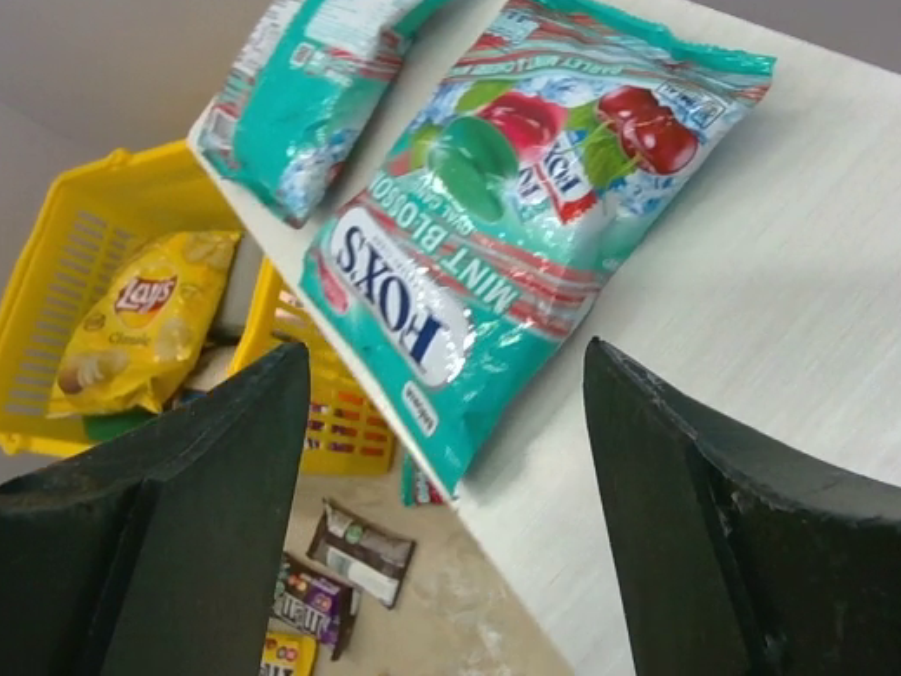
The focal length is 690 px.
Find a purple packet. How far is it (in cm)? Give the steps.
Position in the image: (318, 605)
Opposite edges: (299, 630), (327, 576)
Size in the image = sqrt((327 - 299)^2 + (630 - 576)^2) = 61 px
Actual size ≈ 5.5 cm
Distance = focal length * actual size / size in the image = 690 * 5.5 / 61 = 62.2 cm
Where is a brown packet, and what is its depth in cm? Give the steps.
Position in the image: (368, 555)
Opposite edges: (346, 579), (374, 523)
Size in the image = sqrt((374 - 346)^2 + (579 - 523)^2) = 63 px
Actual size ≈ 5.7 cm
Distance = focal length * actual size / size in the image = 690 * 5.7 / 63 = 62.4 cm
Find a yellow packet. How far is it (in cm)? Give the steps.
Position in the image: (136, 344)
Opposite edges: (109, 413), (177, 233)
Size in the image = sqrt((177 - 109)^2 + (413 - 233)^2) = 192 px
Actual size ≈ 21.5 cm
Distance = focal length * actual size / size in the image = 690 * 21.5 / 192 = 77.3 cm
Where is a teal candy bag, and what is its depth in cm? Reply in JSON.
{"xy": [315, 68], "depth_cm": 32.5}
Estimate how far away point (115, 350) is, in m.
0.729
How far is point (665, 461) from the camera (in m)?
0.093
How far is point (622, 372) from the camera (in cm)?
11.8
